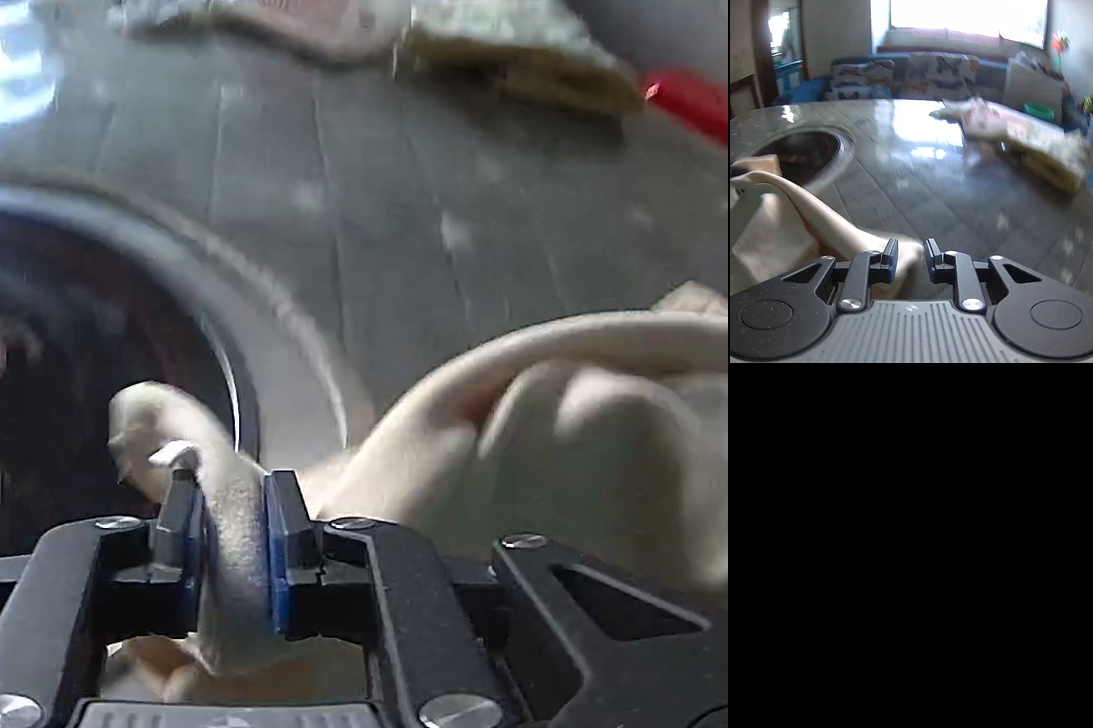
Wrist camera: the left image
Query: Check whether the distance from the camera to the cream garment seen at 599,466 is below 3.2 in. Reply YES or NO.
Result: NO.
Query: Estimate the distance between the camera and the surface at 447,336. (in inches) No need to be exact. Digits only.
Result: 12
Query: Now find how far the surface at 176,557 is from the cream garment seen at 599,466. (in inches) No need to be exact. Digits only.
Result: 5
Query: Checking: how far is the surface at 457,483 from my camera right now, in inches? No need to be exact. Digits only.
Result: 7
